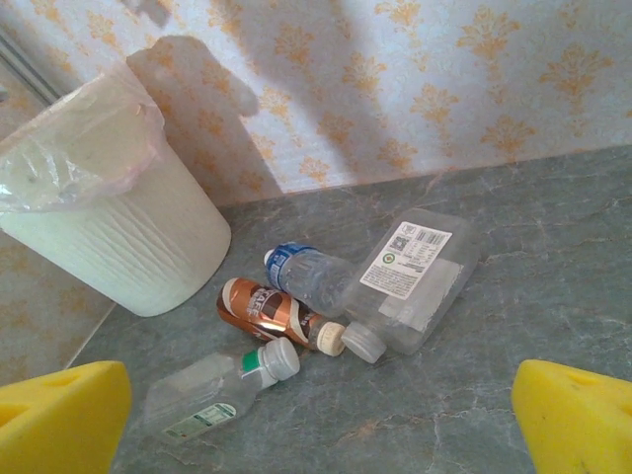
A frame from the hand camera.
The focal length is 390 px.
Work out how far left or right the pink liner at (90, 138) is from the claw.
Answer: left: 25.9cm
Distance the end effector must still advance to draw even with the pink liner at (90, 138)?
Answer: roughly 36.6cm
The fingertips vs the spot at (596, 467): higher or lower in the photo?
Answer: higher
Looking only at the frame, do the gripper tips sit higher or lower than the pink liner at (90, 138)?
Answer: lower
